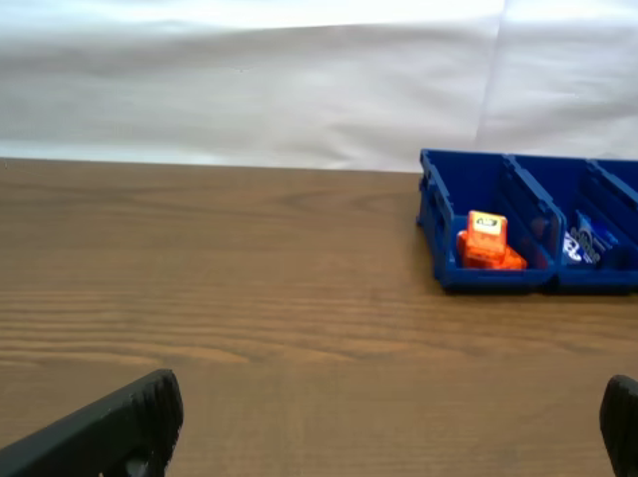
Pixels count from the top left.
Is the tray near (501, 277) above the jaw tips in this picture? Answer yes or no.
Yes.

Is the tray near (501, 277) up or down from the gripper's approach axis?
down

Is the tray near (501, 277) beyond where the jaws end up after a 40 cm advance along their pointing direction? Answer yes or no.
No.

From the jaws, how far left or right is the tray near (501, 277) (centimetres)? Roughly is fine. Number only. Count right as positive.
+9

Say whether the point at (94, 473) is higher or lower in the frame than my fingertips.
Lower.

